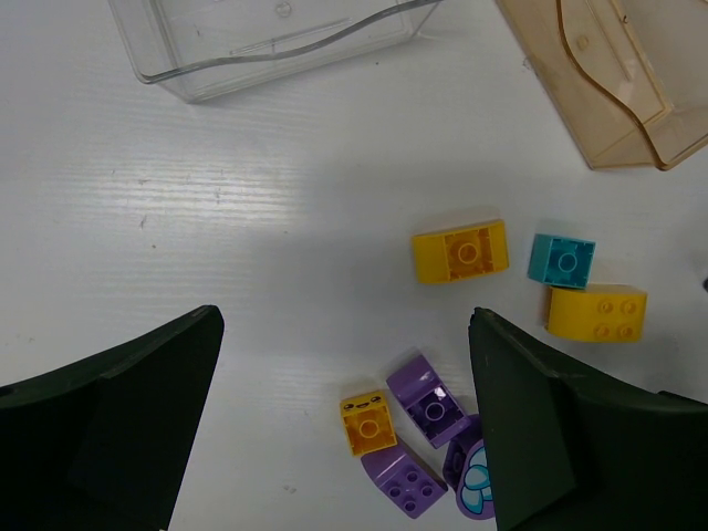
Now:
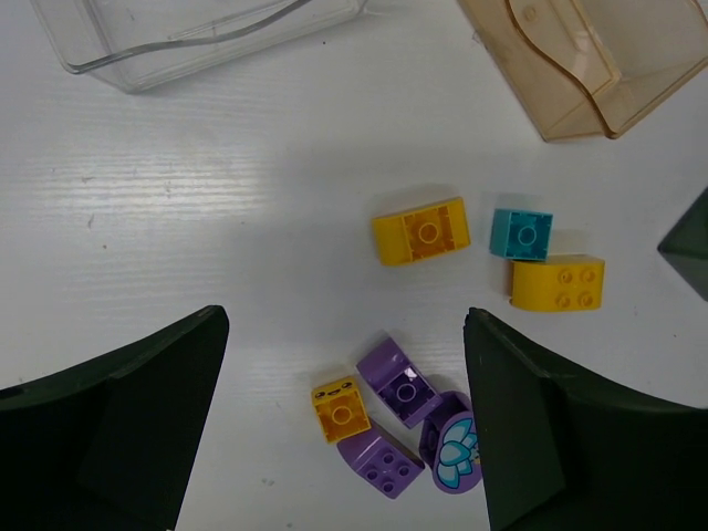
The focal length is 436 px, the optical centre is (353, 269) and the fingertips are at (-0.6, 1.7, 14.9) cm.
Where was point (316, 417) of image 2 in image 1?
[344, 429]
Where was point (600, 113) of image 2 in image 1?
[651, 143]
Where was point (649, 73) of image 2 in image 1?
[703, 106]
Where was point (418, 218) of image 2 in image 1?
[459, 238]
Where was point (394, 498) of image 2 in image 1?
[415, 517]
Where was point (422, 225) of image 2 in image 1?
[461, 245]
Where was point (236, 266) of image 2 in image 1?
[275, 273]
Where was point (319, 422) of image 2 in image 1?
[345, 433]
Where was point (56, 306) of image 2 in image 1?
[104, 301]
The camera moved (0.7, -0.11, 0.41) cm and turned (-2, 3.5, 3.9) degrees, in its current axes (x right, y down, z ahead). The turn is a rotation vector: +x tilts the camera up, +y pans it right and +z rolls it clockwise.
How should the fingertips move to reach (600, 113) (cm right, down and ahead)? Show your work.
Match in image 1: (651, 143)
Lens distortion: small
Without the rotation = (651, 143) rotated by (2, -3.5, -3.9) degrees = (607, 113)
Disparity in x = 607 - 600 = 7 px, too small to triangulate
Estimated depth ≈ 23.5 cm
Right of the camera ≈ 13.5 cm
Down from the camera ≈ -8.5 cm
From the fingertips = (right, down, depth) - fingertips = (13.5, -8.5, 23.5) - (-0.6, 1.7, 14.9) = (14.1, -10.2, 8.6) cm
Would closing now pinch that exact spot? no
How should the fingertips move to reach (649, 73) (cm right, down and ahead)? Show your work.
Match in image 1: (703, 106)
Lens distortion: small
Without the rotation = (703, 106) rotated by (2, -3.5, -3.9) degrees = (654, 74)
Disparity in x = 654 - 649 = 5 px, too small to triangulate
Estimated depth ≈ 27.0 cm
Right of the camera ≈ 18.6 cm
Down from the camera ≈ -12.3 cm
From the fingertips = (right, down, depth) - fingertips = (18.6, -12.3, 27.0) - (-0.6, 1.7, 14.9) = (19.2, -14.0, 12.1) cm
Would closing now pinch that exact spot? no
